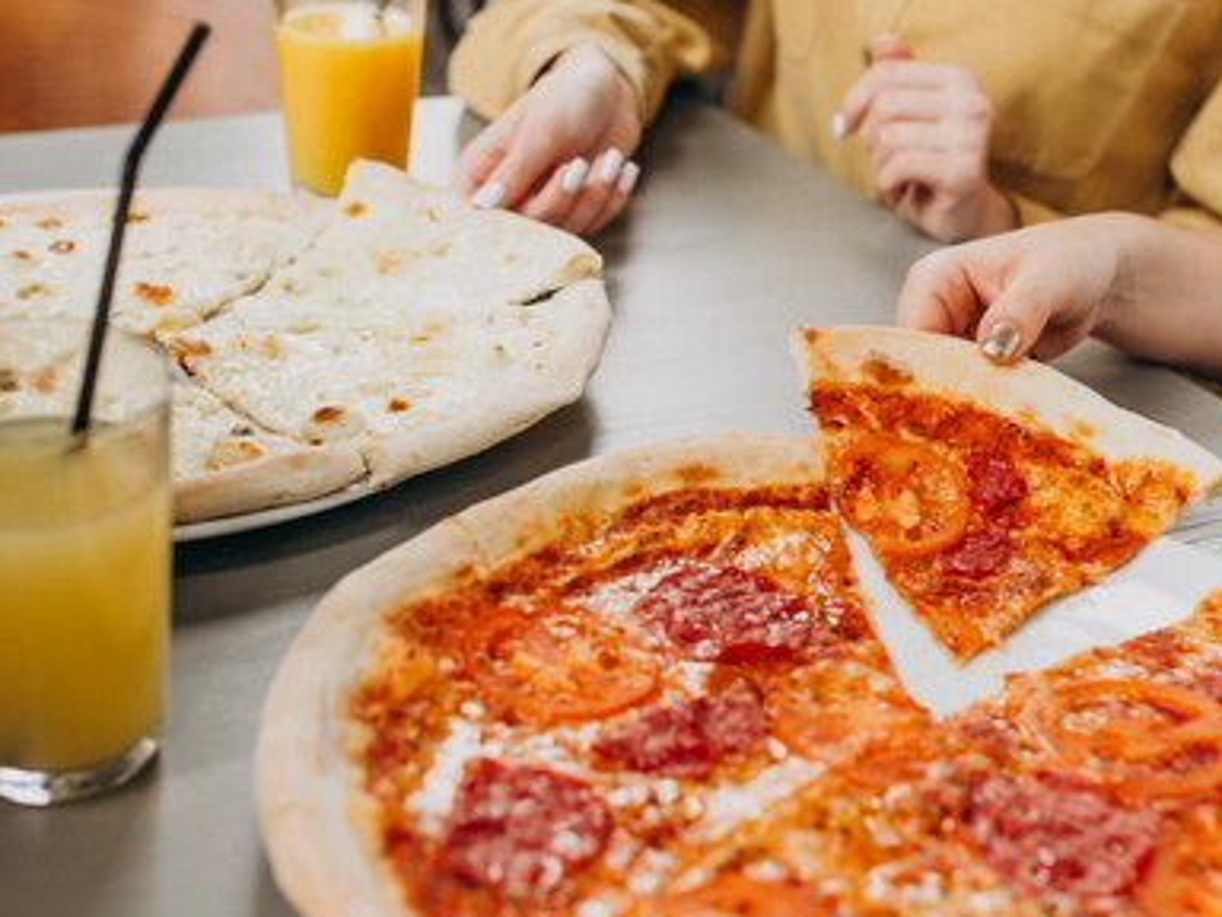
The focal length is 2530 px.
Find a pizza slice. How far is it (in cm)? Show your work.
Location: (988, 476)
Edges: (809, 405), (1153, 536)
Apparent size = √((1153 - 809)² + (536 - 405)²) = 368 px
True size ≈ 11.6 cm
Distance from the camera = focal length × true size / apparent size = 2530 × 11.6 / 368 = 79.8 cm
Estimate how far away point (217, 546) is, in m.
0.759
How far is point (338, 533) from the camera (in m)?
0.771
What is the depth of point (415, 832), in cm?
63.3
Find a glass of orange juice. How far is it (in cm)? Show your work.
Location: (36, 552)
Edges: (11, 323), (68, 794)
Apparent size = √((68 - 11)² + (794 - 323)²) = 474 px
True size ≈ 12.0 cm
Distance from the camera = focal length × true size / apparent size = 2530 × 12.0 / 474 = 64.1 cm
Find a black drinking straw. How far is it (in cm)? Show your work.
Location: (122, 221)
Edges: (74, 434), (192, 27)
Apparent size = √((192 - 74)² + (434 - 27)²) = 424 px
True size ≈ 10.5 cm
Distance from the camera = focal length × true size / apparent size = 2530 × 10.5 / 424 = 62.7 cm
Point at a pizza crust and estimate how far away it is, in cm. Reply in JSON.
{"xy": [997, 390], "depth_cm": 82.2}
